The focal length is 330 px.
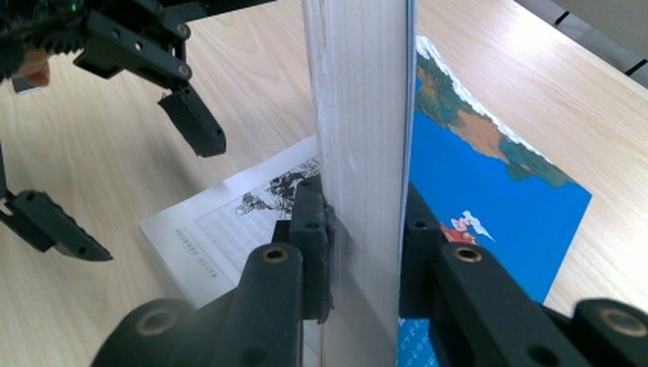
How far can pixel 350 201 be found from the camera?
0.081m

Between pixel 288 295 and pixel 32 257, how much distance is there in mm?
220

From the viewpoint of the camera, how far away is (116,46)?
0.147m

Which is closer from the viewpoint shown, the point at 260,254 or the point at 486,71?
the point at 260,254

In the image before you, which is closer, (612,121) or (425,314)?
(425,314)

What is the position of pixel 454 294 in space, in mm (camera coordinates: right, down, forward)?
(25, 21, 63)

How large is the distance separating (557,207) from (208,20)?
0.361 meters

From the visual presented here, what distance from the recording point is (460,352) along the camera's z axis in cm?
6.4

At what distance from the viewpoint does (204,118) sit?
0.603 ft

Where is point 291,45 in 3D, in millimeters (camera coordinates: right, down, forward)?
(-32, -137, 330)

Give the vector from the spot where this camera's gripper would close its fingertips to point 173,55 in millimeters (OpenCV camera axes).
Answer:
(-87, -73, 61)

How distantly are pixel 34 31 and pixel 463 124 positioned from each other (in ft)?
0.945

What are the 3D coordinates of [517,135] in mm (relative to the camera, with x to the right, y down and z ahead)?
(173, -43, 295)

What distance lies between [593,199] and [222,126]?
0.305 metres

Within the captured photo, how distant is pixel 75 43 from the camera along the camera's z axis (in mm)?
143

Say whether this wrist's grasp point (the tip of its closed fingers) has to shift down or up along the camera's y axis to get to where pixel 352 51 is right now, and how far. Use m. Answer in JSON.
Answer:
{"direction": "up", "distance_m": 0.035}

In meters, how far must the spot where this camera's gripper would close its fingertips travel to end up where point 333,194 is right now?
0.029

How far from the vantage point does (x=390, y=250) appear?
0.261 ft

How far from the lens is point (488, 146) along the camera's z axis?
0.926ft

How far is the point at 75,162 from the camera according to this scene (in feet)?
0.769

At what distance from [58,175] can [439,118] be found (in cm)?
29.6

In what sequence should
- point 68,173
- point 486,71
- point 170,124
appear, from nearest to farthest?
point 68,173 < point 170,124 < point 486,71

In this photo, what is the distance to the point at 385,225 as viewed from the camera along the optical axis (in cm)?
7.9

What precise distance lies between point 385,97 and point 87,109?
0.277 metres

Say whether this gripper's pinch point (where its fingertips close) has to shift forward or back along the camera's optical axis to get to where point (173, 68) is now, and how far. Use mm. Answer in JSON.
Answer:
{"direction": "forward", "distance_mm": 57}

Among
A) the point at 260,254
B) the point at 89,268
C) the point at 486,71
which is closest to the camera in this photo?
the point at 260,254
